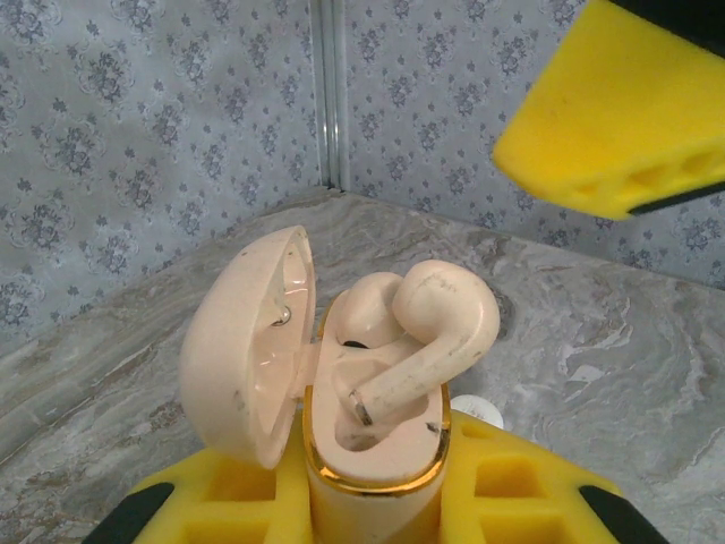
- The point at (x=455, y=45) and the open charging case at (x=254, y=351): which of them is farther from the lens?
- It would be the point at (x=455, y=45).
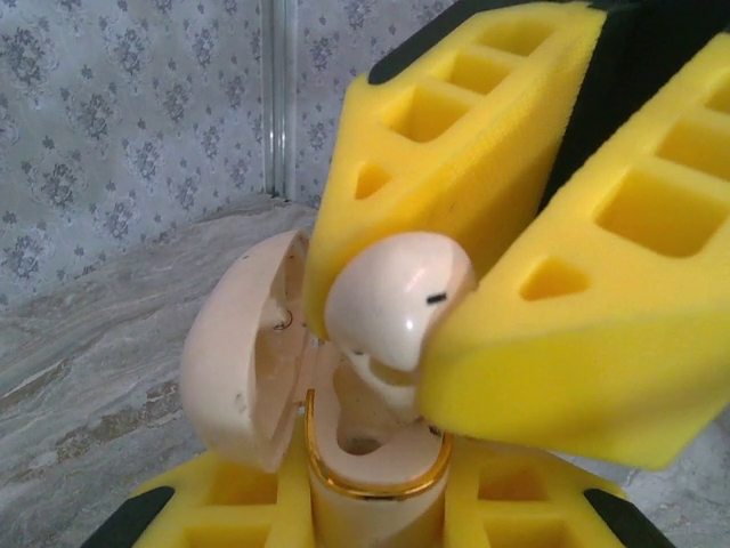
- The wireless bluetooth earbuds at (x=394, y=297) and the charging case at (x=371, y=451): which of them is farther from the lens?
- It would be the charging case.
